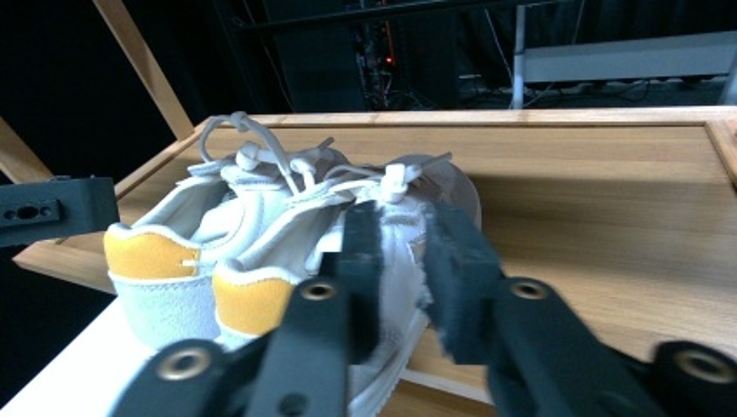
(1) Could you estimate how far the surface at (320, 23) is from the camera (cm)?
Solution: around 117.0 cm
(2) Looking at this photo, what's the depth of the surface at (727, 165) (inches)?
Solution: around 8.2 in
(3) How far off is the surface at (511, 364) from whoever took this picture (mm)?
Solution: around 65 mm
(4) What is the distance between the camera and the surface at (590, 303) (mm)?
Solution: around 160 mm
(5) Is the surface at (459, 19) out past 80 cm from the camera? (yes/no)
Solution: yes
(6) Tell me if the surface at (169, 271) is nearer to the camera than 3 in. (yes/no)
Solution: no
